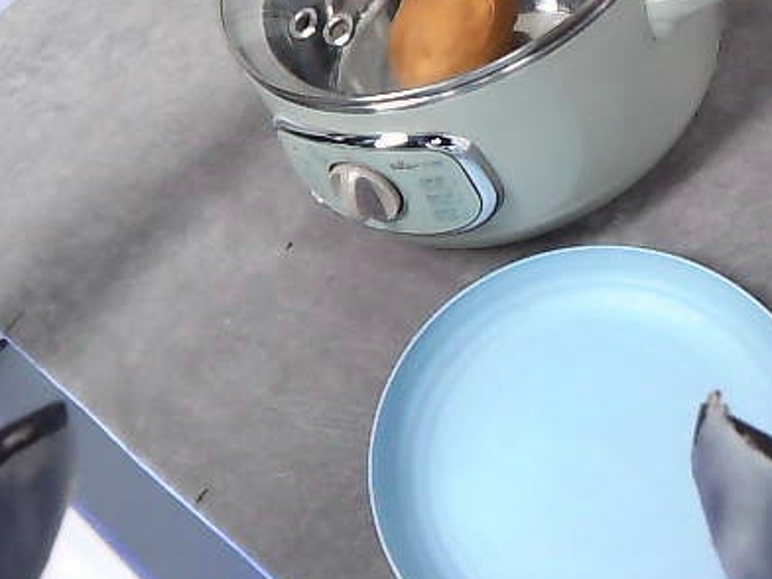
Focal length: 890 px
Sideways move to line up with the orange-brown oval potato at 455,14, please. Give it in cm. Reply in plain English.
Laterally, the orange-brown oval potato at 455,14 lies away from the gripper tips by 3.5 centimetres to the right.
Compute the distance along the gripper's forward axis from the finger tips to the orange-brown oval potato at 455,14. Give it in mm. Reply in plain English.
The axial distance from the jaws to the orange-brown oval potato at 455,14 is 347 millimetres.
